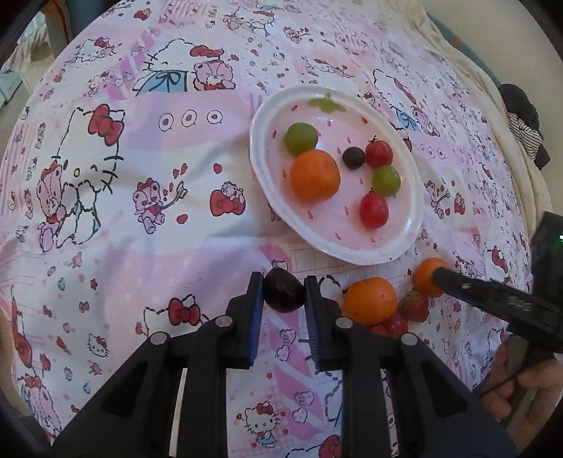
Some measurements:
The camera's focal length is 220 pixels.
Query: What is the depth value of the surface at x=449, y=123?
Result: 30.6 centimeters
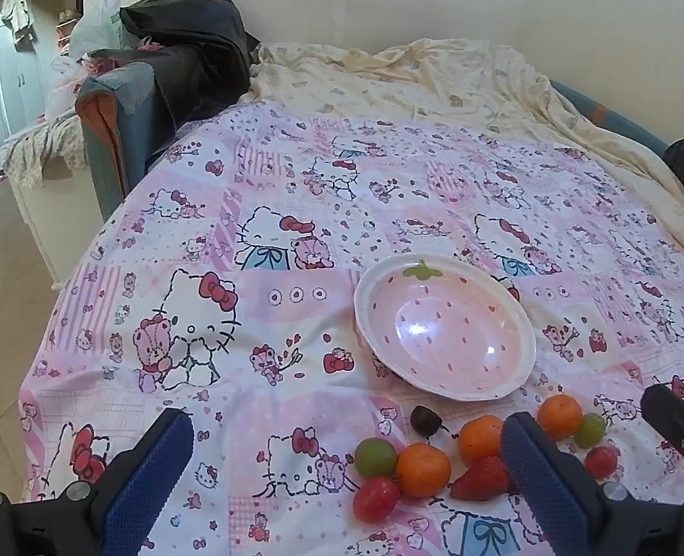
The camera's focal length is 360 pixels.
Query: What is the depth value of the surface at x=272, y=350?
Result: 32.2 centimeters
